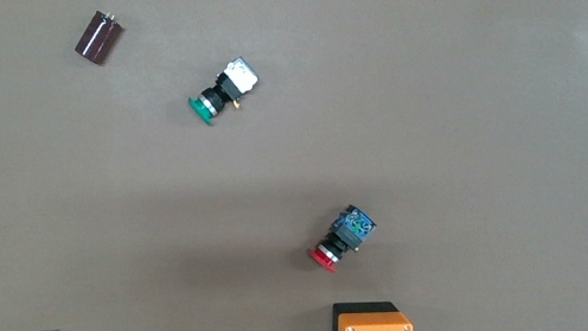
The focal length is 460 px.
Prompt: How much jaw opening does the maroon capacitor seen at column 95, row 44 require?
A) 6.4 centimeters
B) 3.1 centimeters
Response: B

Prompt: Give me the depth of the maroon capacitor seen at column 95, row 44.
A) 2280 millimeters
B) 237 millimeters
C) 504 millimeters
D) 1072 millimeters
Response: C

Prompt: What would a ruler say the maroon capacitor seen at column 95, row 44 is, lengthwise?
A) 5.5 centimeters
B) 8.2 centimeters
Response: A

